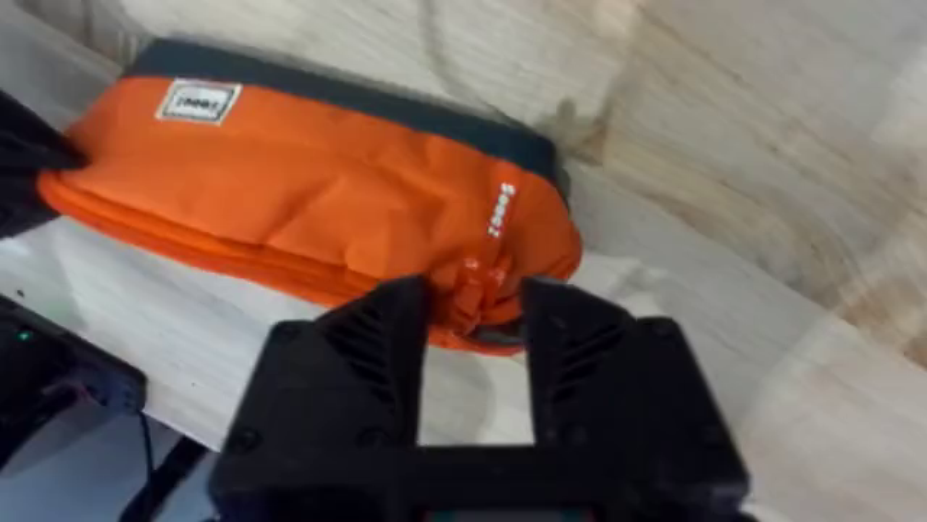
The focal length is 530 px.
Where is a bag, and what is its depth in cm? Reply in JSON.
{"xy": [310, 183], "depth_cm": 20.3}
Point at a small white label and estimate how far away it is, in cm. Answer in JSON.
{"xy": [197, 102], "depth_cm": 22.6}
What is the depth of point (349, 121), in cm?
21.9
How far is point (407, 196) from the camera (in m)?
0.203
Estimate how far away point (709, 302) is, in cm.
26.5
